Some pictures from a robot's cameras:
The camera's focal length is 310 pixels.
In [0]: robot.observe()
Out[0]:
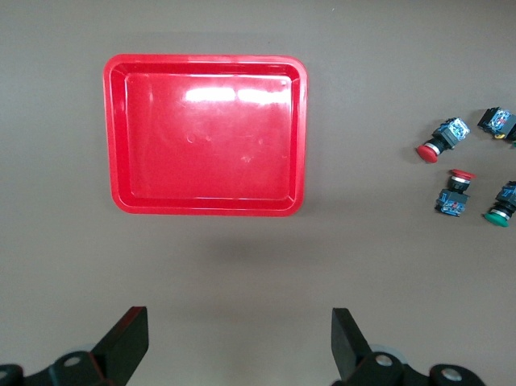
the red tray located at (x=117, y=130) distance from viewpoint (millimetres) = 527
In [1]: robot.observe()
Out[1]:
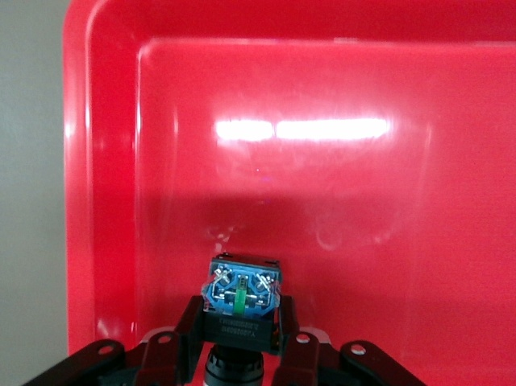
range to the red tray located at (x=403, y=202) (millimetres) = 176
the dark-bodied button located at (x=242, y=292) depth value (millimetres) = 141
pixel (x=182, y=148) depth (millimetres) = 178
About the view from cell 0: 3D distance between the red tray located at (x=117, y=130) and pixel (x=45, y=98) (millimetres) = 146
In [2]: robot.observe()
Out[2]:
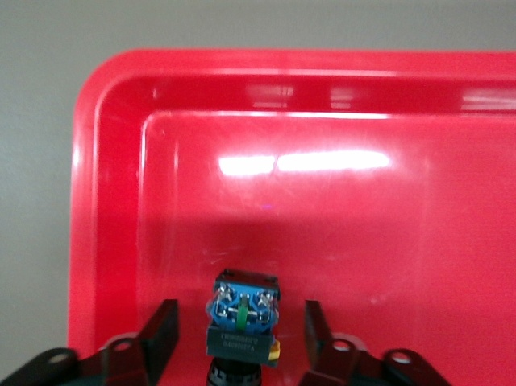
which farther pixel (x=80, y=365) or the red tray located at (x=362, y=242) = red tray located at (x=362, y=242)
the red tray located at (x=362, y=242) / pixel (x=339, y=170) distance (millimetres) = 44
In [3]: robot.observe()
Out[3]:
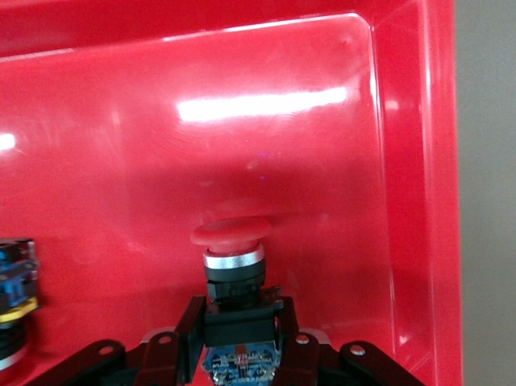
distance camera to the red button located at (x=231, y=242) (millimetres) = 143
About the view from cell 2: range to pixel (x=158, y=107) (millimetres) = 184
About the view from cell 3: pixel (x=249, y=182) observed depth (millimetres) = 171
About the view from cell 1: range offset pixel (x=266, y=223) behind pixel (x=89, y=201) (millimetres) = 26
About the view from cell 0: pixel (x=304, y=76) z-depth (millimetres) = 501
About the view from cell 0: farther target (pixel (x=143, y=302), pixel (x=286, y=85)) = pixel (x=143, y=302)
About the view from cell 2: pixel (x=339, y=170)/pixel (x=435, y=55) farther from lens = pixel (x=339, y=170)
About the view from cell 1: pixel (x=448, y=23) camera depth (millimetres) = 158
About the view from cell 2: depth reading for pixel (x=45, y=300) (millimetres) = 191
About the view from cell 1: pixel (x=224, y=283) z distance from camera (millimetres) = 143
